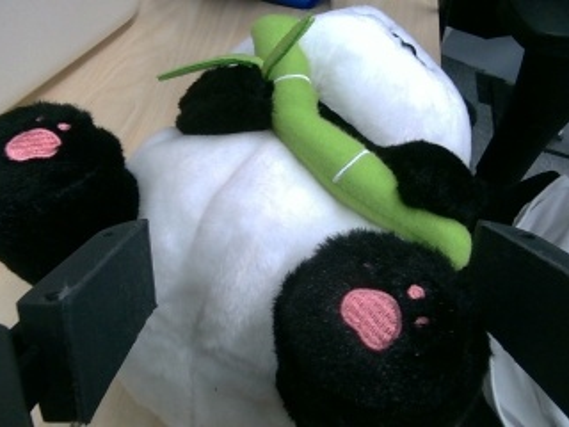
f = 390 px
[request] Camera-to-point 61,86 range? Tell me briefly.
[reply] Roughly 267mm from the viewpoint.
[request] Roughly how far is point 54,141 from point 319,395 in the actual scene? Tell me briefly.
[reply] Straight line: 97mm.
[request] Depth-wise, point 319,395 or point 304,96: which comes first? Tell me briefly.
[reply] Pretty sure it's point 319,395.
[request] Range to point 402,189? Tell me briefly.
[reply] Estimated at 118mm.
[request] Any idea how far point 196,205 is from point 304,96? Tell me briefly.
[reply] About 53mm, straight-line.
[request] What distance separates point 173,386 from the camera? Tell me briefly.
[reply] Roughly 118mm.
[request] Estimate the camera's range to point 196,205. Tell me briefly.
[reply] Maybe 118mm.
